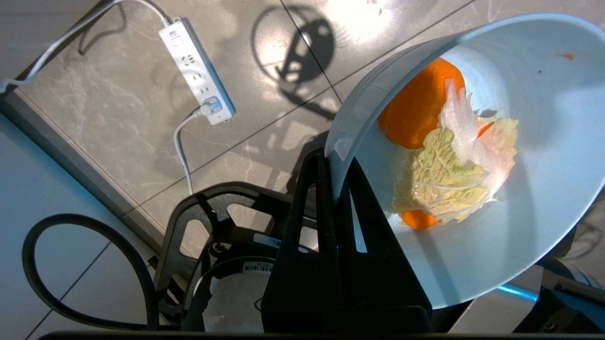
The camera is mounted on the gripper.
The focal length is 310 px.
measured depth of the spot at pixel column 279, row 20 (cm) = 60
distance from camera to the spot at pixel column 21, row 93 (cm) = 69
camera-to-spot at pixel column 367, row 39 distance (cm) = 61
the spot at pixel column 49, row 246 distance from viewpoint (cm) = 61
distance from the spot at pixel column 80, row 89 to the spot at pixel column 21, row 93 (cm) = 14
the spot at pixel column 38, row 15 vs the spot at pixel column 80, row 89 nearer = spot at pixel column 38, row 15
